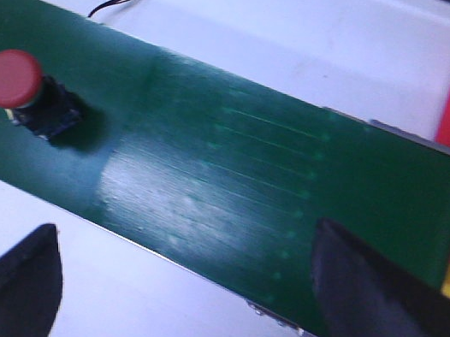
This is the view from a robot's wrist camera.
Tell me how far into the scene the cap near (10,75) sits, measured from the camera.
10.4 in
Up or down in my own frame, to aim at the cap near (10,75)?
up
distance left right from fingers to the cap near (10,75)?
4.4 in to the left
